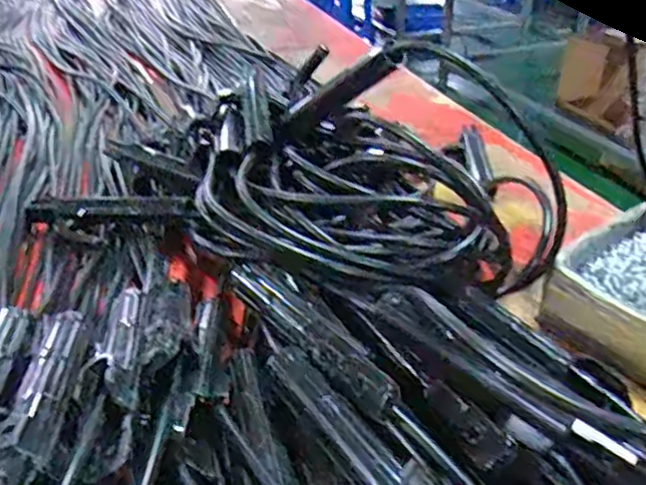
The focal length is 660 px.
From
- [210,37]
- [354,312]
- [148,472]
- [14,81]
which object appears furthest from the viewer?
[210,37]

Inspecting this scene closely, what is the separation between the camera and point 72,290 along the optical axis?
2.054 ft

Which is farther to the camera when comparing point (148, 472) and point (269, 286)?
point (269, 286)

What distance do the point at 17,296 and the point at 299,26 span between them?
3.857 feet

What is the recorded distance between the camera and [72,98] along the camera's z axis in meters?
1.10

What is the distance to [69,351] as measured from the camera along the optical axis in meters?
0.42

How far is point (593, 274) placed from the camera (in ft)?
1.90

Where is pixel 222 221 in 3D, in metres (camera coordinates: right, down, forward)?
(-0.090, -0.019, 0.593)

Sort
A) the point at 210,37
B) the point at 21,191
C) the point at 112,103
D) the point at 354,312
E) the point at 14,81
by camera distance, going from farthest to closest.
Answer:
the point at 210,37
the point at 14,81
the point at 112,103
the point at 21,191
the point at 354,312

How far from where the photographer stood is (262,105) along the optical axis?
0.71 metres

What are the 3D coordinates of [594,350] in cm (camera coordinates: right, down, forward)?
(22.7, 9.0, 55.3)

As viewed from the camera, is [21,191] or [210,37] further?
[210,37]

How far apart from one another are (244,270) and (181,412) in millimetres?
156

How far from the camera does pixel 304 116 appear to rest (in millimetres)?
682

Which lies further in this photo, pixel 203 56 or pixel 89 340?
pixel 203 56

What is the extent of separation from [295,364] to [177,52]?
1.02 m

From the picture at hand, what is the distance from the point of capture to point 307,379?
1.326 feet

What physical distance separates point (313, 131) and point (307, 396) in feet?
1.19

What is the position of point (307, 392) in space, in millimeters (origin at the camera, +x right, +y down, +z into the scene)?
(-9, 89, 394)

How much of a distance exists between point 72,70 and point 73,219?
61.8 centimetres

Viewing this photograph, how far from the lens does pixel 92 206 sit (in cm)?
71.7

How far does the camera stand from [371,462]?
34.7cm

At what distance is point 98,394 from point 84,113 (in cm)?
74.0
